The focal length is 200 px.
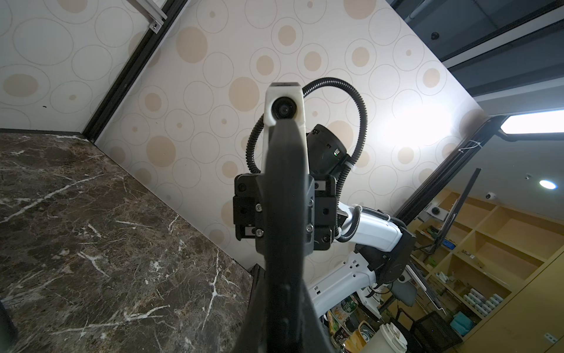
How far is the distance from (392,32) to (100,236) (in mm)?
963

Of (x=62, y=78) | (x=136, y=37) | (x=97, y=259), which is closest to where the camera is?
(x=97, y=259)

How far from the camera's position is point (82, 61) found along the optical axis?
20.71 inches

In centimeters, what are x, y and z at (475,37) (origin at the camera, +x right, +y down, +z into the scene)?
(237.9, -157.5, 238.9)

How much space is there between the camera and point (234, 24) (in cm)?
64.0

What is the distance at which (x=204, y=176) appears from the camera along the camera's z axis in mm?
717

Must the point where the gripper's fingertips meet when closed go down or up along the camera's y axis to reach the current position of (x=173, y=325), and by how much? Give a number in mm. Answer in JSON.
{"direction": "down", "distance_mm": 223}

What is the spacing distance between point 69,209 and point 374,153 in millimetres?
848

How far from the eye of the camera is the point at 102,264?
0.382 metres

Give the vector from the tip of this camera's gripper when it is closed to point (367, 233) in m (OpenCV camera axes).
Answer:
(0.167, 0.049, 0.280)

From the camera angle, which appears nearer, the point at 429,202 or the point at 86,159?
the point at 86,159

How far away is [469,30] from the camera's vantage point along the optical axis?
93.50 inches

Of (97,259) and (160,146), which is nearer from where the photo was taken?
(97,259)

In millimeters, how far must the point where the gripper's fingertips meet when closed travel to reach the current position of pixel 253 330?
33

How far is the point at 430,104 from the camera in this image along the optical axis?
2.224ft

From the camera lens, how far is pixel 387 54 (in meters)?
0.653

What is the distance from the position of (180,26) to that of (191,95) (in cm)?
20.2

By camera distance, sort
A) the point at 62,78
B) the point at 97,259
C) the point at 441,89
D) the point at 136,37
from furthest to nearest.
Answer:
the point at 441,89
the point at 136,37
the point at 62,78
the point at 97,259

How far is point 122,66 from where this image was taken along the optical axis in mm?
624

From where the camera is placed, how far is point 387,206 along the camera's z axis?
73.6 centimetres

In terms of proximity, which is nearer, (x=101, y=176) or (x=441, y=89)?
(x=101, y=176)

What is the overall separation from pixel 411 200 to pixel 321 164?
62.8cm

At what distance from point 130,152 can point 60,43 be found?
0.321m

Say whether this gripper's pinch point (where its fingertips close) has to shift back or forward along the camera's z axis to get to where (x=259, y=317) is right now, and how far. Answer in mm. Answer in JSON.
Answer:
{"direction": "back", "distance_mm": 27}

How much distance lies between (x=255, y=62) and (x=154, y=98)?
361 mm

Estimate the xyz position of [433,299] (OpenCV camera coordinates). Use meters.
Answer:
(0.479, 0.355, 0.611)

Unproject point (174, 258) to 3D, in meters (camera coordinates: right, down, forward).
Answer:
(-0.273, 0.197, 0.512)
